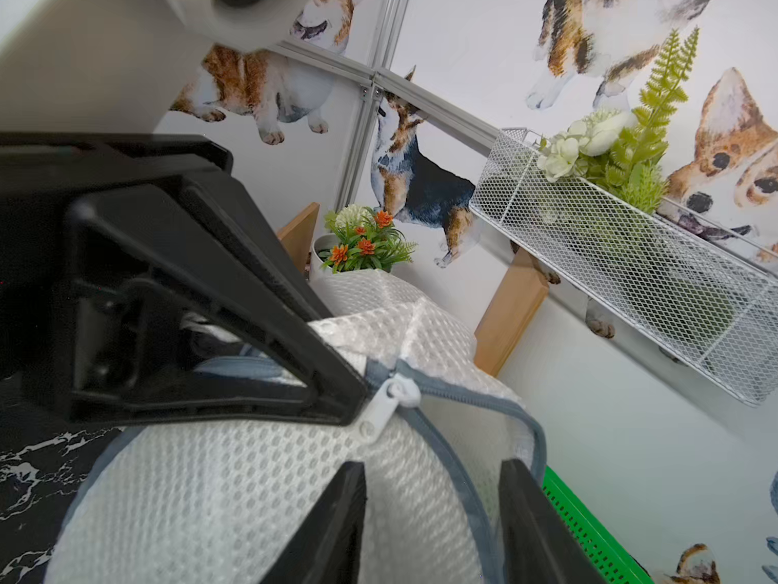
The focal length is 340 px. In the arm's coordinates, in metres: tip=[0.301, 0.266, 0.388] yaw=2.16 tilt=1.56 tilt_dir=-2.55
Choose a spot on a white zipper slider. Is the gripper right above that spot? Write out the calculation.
White zipper slider: at (390, 400)
Going straight down, the gripper lands at: (417, 510)
Gap right in the picture ≈ -0.016 m
Gap up in the picture ≈ 0.017 m
Picture right, in the arm's axes = (cos(yaw), sin(yaw)) = (cos(2.16), sin(2.16)) = (-0.556, 0.831)
Picture up, in the arm's axes = (-sin(yaw), cos(yaw)) = (-0.831, -0.556)
Move = gap right × picture right + gap up × picture up = -0.016 × (-0.556, 0.831) + 0.017 × (-0.831, -0.556) = (-0.005, -0.023) m
New position = tip + move = (0.301, 0.266) + (-0.005, -0.023) = (0.296, 0.243) m
Length of the move = √((-0.005)² + (-0.023)²) = 0.024 m
Lined up (within 0.02 m)? 0.024 ≥ 0.02, so no
